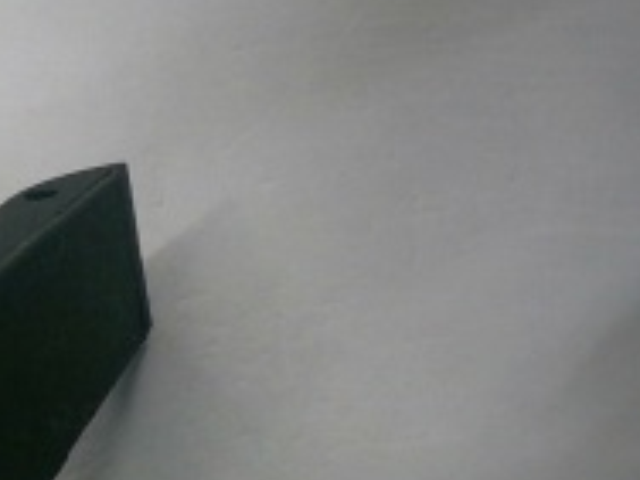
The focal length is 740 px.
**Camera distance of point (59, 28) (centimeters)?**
Approximately 12.5 cm

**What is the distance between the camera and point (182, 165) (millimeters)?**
Approximately 113 mm

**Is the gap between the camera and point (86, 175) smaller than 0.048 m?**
No

